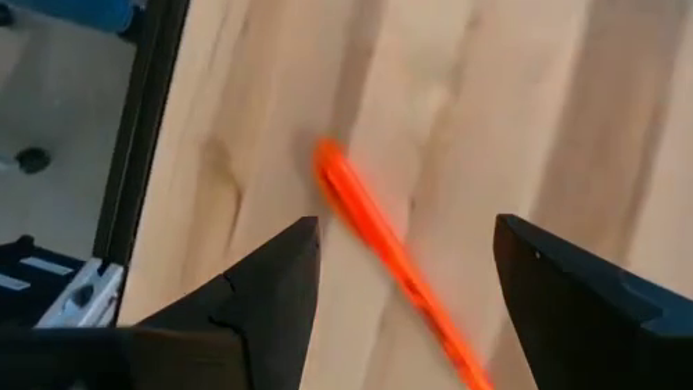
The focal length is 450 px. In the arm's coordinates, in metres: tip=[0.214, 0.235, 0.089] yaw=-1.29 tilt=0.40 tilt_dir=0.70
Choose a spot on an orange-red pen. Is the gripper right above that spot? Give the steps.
Orange-red pen: at (391, 251)
Going straight down, the gripper lands at: (431, 199)
Gap right in the picture: about -0.017 m
Gap up in the picture: about -0.023 m
Picture right, in the arm's axes = (cos(yaw), sin(yaw)) = (cos(-1.29), sin(-1.29)) = (0.277, -0.961)
Picture up, in the arm's axes = (-sin(yaw), cos(yaw)) = (0.961, 0.277)
Move = gap right * picture right + gap up * picture up = -0.017 * (0.277, -0.961) + (-0.023) * (0.961, 0.277) = (-0.027, 0.010) m
New position = tip + move = (0.214, 0.235) + (-0.027, 0.010) = (0.187, 0.245) m
Distance to move = sqrt((-0.027)^2 + 0.010^2) = 0.029 m
Lined up (within 0.02 m)? 0.029 >= 0.02, so no
